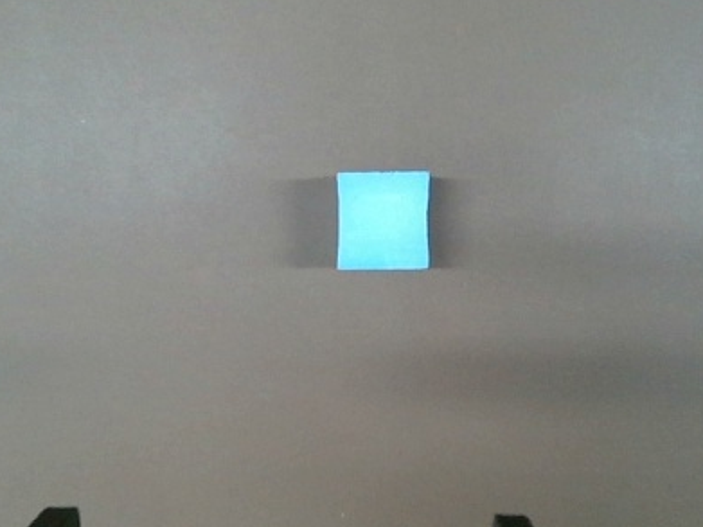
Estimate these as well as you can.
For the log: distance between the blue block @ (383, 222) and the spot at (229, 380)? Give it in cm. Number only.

17.2

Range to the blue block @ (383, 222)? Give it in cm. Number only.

44.1

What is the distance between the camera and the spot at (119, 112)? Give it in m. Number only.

0.491

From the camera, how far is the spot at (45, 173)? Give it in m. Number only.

0.495

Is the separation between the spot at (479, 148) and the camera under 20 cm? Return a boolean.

False

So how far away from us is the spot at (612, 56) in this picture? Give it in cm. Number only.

48.8

